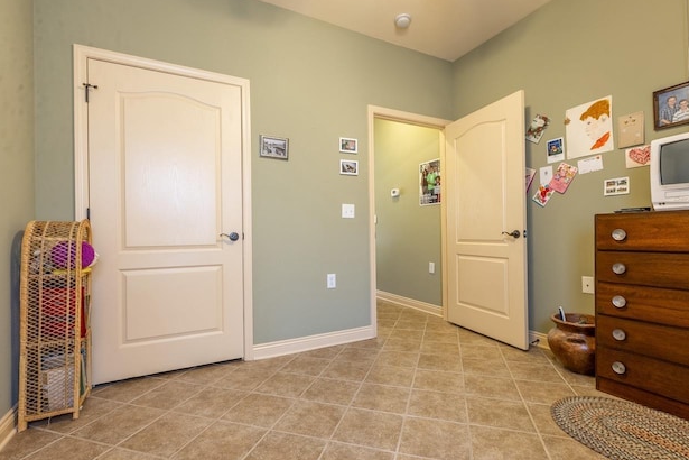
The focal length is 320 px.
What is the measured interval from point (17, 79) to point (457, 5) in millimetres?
2859

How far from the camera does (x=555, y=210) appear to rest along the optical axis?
7.97 ft

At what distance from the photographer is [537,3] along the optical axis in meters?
2.47

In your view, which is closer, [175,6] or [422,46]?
[175,6]

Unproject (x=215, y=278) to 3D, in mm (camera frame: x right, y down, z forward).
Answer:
(-919, 348, 2254)

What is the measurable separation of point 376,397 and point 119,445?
4.02ft

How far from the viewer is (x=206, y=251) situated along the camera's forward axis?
223 centimetres

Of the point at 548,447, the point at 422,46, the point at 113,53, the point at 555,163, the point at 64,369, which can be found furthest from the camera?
the point at 422,46

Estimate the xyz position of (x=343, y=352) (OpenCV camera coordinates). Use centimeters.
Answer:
(-1, 96, 244)

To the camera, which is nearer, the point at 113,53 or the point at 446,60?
the point at 113,53

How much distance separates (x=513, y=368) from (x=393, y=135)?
10.2 ft

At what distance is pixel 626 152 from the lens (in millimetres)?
2022

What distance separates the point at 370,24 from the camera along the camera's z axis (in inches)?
106

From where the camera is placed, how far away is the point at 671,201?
4.99 feet

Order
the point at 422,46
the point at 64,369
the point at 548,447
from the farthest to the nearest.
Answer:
1. the point at 422,46
2. the point at 64,369
3. the point at 548,447

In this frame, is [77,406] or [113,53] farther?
[113,53]

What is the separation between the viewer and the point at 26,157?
5.63 ft

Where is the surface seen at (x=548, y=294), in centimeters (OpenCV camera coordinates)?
(161, 51, 248)

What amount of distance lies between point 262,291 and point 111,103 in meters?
1.55

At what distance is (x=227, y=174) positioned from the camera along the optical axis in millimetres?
2292

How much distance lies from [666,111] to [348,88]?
2125 millimetres

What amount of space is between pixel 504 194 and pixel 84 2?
3150 millimetres

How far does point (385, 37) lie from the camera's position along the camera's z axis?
9.46 ft
